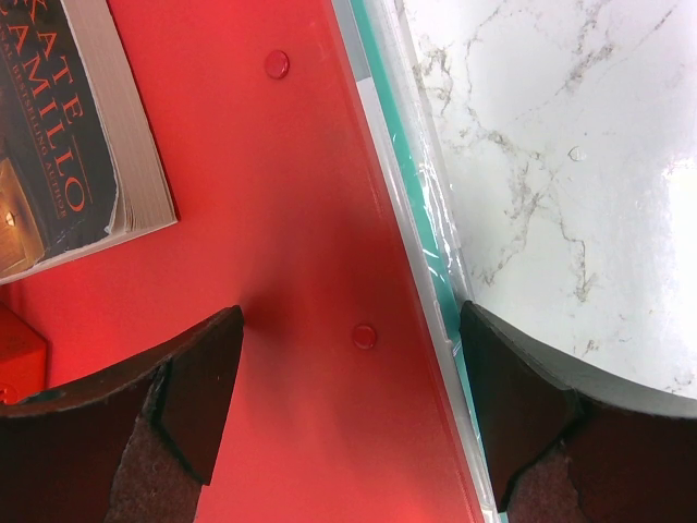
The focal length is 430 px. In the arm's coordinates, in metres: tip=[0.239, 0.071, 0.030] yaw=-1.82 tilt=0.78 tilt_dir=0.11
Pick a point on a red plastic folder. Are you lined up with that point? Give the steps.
Red plastic folder: at (340, 429)
Spot straight below the gripper: (351, 315)
Error right in the picture: about -0.005 m
Error up in the picture: about -0.046 m
Picture right, in the arm's axes = (cos(yaw), sin(yaw)) = (cos(-1.82), sin(-1.82)) = (-0.247, -0.969)
Picture up, in the arm's axes = (-sin(yaw), cos(yaw)) = (0.969, -0.247)
Move = error right * picture right + error up * picture up = -0.005 * (-0.247, -0.969) + (-0.046) * (0.969, -0.247) = (-0.043, 0.016) m
Goal = tip + move = (0.239, 0.071) + (-0.043, 0.016) = (0.196, 0.087) m
Distance to move = sqrt((-0.043)^2 + 0.016^2) = 0.046 m
Lined up (within 0.02 m)? 0.046 >= 0.02, so no
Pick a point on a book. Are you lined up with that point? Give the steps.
Book: at (83, 184)
Spot straight below the gripper: (351, 315)
Error right in the picture: about -0.092 m
Error up in the picture: about 0.047 m
Picture right, in the arm's axes = (cos(yaw), sin(yaw)) = (cos(-1.82), sin(-1.82)) = (-0.247, -0.969)
Picture up, in the arm's axes = (-sin(yaw), cos(yaw)) = (0.969, -0.247)
Move = error right * picture right + error up * picture up = -0.092 * (-0.247, -0.969) + 0.047 * (0.969, -0.247) = (0.068, 0.078) m
Goal = tip + move = (0.239, 0.071) + (0.068, 0.078) = (0.307, 0.149) m
Distance to move = sqrt(0.068^2 + 0.078^2) = 0.103 m
Lined up (within 0.02 m)? 0.103 >= 0.02, so no
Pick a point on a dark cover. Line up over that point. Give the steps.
Dark cover: at (54, 151)
Spot straight below the gripper: (351, 315)
Error right in the picture: about -0.106 m
Error up in the picture: about 0.059 m
Picture right, in the arm's axes = (cos(yaw), sin(yaw)) = (cos(-1.82), sin(-1.82)) = (-0.247, -0.969)
Picture up, in the arm's axes = (-sin(yaw), cos(yaw)) = (0.969, -0.247)
Move = error right * picture right + error up * picture up = -0.106 * (-0.247, -0.969) + 0.059 * (0.969, -0.247) = (0.083, 0.088) m
Goal = tip + move = (0.239, 0.071) + (0.083, 0.088) = (0.322, 0.159) m
Distance to move = sqrt(0.083^2 + 0.088^2) = 0.121 m
Lined up before the move (within 0.02 m)? 0.121 >= 0.02, so no
